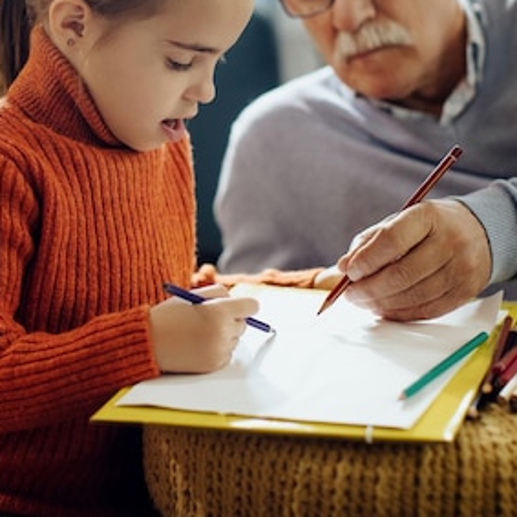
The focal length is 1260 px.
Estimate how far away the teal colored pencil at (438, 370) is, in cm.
97.2
